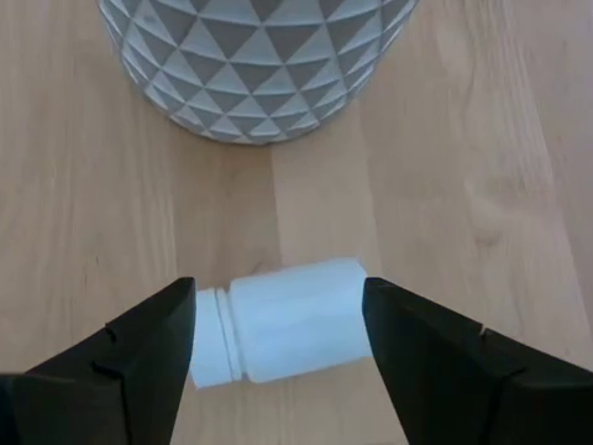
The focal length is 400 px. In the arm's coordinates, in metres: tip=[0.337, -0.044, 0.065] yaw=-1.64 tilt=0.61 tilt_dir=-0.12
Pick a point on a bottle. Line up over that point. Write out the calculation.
Bottle: at (279, 325)
Going straight down, the gripper lands at: (264, 302)
Error right in the picture ~ 0.006 m
Error up in the picture ~ -0.008 m
Picture right, in the arm's axes = (cos(yaw), sin(yaw)) = (cos(-1.64), sin(-1.64)) = (-0.069, -0.998)
Picture up, in the arm's axes = (-sin(yaw), cos(yaw)) = (0.998, -0.069)
Move = error right * picture right + error up * picture up = 0.006 * (-0.069, -0.998) + (-0.008) * (0.998, -0.069) = (-0.008, -0.005) m
Target = tip + move = (0.337, -0.044) + (-0.008, -0.005) = (0.329, -0.049) m
Length of the move = sqrt((-0.008)**2 + (-0.005)**2) = 0.009 m
Lined up before the move (within 0.02 m)? 0.009 < 0.02, so yes
